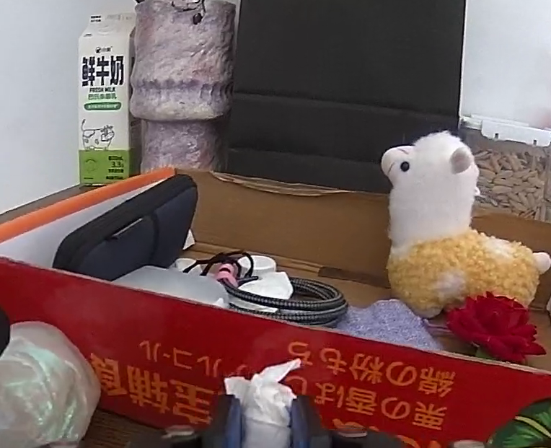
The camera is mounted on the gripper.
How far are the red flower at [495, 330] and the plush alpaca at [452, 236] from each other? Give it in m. 0.073 metres.
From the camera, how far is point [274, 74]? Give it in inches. 23.0 inches.
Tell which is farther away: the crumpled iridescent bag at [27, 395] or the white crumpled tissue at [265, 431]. The crumpled iridescent bag.
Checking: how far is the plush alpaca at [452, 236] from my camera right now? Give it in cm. 33.4 centimetres.
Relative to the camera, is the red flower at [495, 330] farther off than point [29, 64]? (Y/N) N.
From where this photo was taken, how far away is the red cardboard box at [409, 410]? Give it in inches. 7.0 inches.
